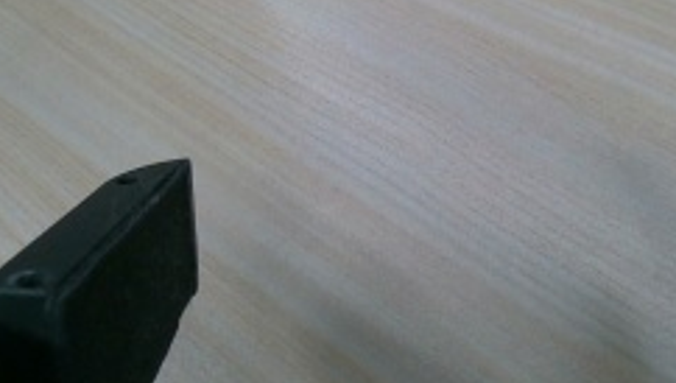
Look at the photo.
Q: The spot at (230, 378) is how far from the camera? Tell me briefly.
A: From where the picture was taken, the spot at (230, 378) is about 4.9 inches away.
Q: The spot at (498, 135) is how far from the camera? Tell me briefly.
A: From where the picture was taken, the spot at (498, 135) is about 5.3 inches away.
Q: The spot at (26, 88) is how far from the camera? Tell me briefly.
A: From where the picture was taken, the spot at (26, 88) is about 6.3 inches away.
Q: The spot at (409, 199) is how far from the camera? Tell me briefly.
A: From where the picture was taken, the spot at (409, 199) is about 5.2 inches away.
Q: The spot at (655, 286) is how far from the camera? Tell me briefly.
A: From where the picture was taken, the spot at (655, 286) is about 4.7 inches away.
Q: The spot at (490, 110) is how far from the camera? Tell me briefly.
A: From where the picture was taken, the spot at (490, 110) is about 5.4 inches away.
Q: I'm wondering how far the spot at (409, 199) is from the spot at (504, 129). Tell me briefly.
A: Between the spot at (504, 129) and the spot at (409, 199), the distance is 1.1 inches.
